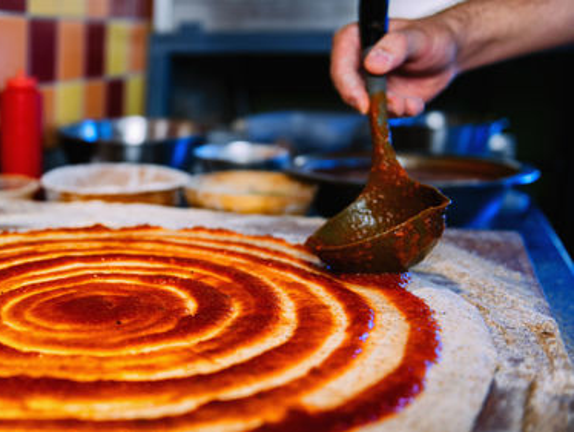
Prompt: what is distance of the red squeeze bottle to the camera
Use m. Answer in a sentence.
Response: It's 1.52m away.

